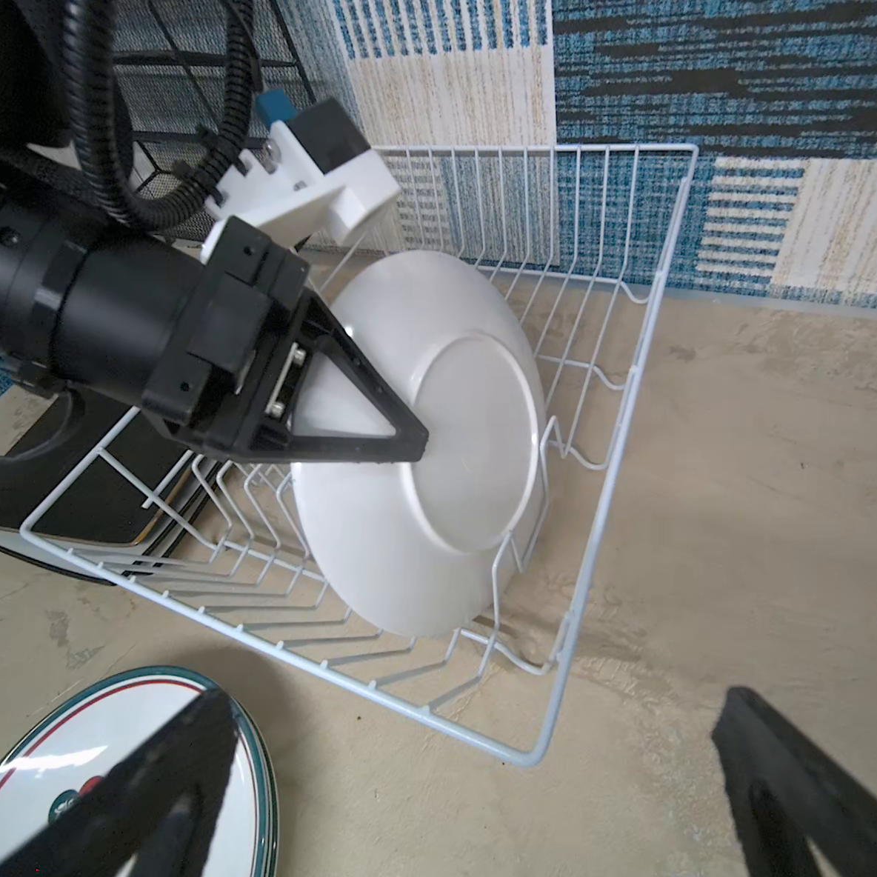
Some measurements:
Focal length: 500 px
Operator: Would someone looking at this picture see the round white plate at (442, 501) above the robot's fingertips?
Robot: yes
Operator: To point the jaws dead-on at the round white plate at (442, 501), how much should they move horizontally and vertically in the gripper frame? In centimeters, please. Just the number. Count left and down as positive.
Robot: (+1.5, +5.4)
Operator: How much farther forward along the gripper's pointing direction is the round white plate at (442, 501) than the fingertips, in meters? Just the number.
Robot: 0.152
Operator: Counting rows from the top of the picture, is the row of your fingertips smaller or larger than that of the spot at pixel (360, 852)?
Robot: smaller
